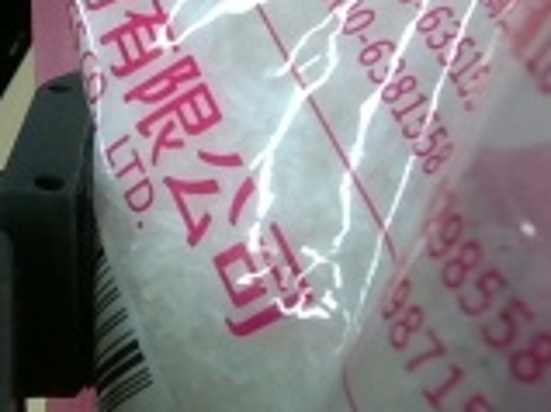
From point column 306, row 98, how far is point column 514, row 351? Use centimeters. Tell me briefly.

approx 3.3 cm

From point column 414, row 327, how far is point column 296, row 344? Use centimeters. Tell me briefly.

approx 1.2 cm

From point column 150, row 233, how far is point column 306, row 167? Use centimeters. Tell me briefly.

approx 1.8 cm

What is the depth value of point column 414, row 327? Use centimeters. Tell me briefly.

6.9 cm or so.

What is the distance between the camera and point column 296, row 344? Use centimeters. Tell me briefly.

That's 7.5 cm.

Less than 6 cm between the lens and point column 306, row 167? (Y/N)

N.

Depth estimate for point column 150, row 233, please. Use centimeters. Tell me briefly.

8.0 cm or so.

